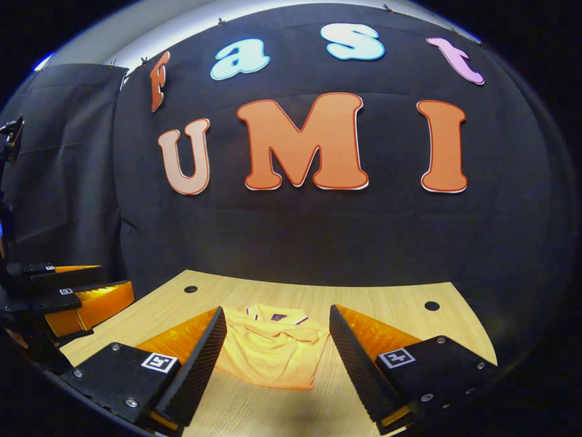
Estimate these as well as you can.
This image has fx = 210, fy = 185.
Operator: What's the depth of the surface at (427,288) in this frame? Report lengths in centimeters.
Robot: 56.2 cm.
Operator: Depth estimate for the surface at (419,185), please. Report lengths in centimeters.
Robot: 49.0 cm.
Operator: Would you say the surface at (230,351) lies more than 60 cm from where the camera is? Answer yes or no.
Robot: No.
